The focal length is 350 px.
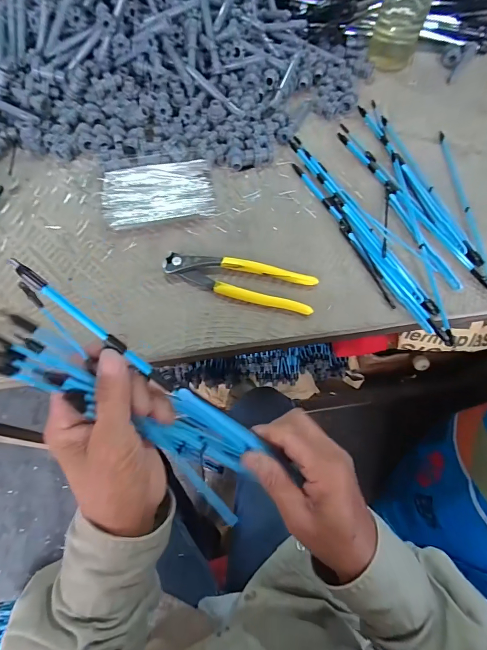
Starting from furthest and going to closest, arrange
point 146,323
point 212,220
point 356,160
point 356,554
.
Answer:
1. point 356,160
2. point 212,220
3. point 146,323
4. point 356,554

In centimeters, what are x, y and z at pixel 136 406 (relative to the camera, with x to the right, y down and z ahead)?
(-7.1, 5.4, 23.5)

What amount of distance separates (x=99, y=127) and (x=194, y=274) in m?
0.246

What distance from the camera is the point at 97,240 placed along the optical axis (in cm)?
40.8

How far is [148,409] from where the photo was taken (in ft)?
0.790

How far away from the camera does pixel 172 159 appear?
0.441m

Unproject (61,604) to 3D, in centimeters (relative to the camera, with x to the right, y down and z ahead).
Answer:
(-11.4, 17.5, 22.1)

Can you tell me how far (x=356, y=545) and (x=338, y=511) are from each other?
26mm

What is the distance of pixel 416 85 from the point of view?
1.752 ft

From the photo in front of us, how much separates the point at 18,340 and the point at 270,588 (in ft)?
1.307

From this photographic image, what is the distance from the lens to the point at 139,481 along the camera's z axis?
0.220m

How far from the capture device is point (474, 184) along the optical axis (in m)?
0.457

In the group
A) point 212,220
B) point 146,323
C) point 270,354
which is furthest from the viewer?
point 270,354

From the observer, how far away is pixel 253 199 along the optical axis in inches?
17.47

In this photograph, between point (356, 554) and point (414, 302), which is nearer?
point (356, 554)

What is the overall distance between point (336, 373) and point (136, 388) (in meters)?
0.838

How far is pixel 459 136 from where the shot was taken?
493 mm

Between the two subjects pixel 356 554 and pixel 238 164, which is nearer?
pixel 356 554

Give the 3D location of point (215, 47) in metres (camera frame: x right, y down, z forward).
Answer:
(-0.037, -0.373, 0.475)

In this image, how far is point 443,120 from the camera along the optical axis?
50.4 centimetres

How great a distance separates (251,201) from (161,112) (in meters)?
0.166

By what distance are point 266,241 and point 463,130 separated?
0.341 meters
